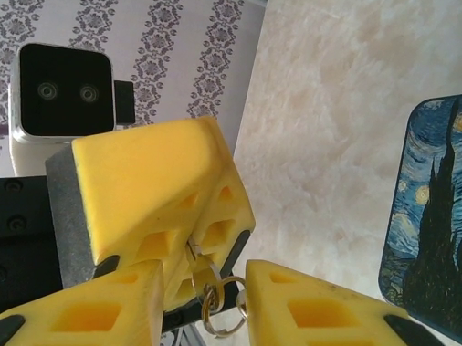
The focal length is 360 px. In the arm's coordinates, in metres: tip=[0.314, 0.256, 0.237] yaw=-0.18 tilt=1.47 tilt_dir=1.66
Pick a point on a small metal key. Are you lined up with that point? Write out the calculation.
Small metal key: at (204, 264)
Spot straight below the gripper: (205, 277)
Offset right in the image ≈ -0.009 m
Offset up in the image ≈ 0.010 m
Image right, in the arm's axes = (cos(yaw), sin(yaw)) = (cos(-0.18), sin(-0.18)) = (0.984, -0.179)
Image up, in the arm's axes = (-sin(yaw), cos(yaw)) = (0.179, 0.984)
Move = offset right × image right + offset up × image up = -0.009 × (0.984, -0.179) + 0.010 × (0.179, 0.984) = (-0.007, 0.011) m
Goal = tip + move = (0.314, 0.256) + (-0.007, 0.011) = (0.307, 0.267) m
Length of the move = √((-0.007)² + 0.011²) = 0.013 m
Lined up (within 0.02 m)? 0.013 < 0.02, so yes
